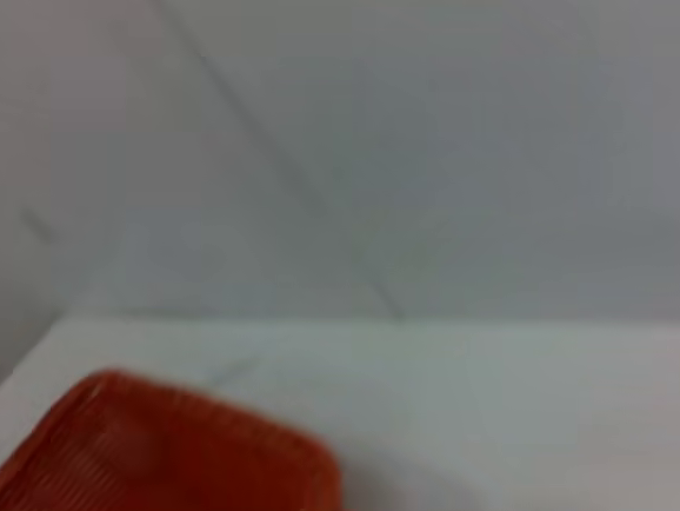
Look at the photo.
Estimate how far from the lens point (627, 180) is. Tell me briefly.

Somewhere near 38cm.

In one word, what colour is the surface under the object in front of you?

White

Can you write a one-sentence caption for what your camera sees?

A red container with a ridged inside sits in the corner of a pale surface against grey walls.

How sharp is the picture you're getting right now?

Blurry and low in detail

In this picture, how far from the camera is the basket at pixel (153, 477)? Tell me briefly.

Around 50cm.

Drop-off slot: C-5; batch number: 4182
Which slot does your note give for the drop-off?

Slot C-5

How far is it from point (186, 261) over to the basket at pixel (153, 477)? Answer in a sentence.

It's about 19cm.

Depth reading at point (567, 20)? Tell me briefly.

33cm, roughly.

